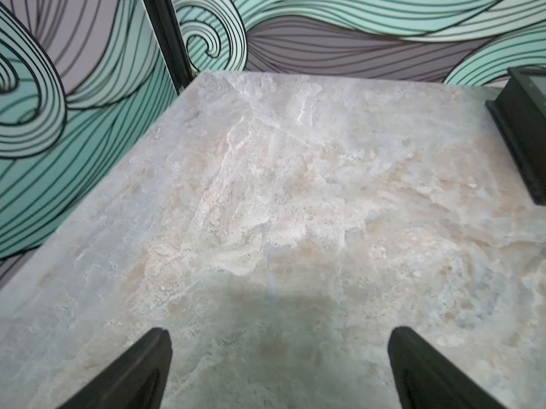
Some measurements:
measured depth of the spot at (x=249, y=217) = 21.7 cm
the spot at (x=218, y=248) distance from lens = 20.0 cm
distance from camera to the spot at (x=470, y=17) = 30.7 cm
depth to the spot at (x=46, y=64) = 25.6 cm
farthest of the spot at (x=529, y=357) and the spot at (x=544, y=29) = The spot at (x=544, y=29)
camera depth of the spot at (x=270, y=36) = 38.4 cm
distance between the spot at (x=470, y=17) and the spot at (x=218, y=248) = 43.1 cm
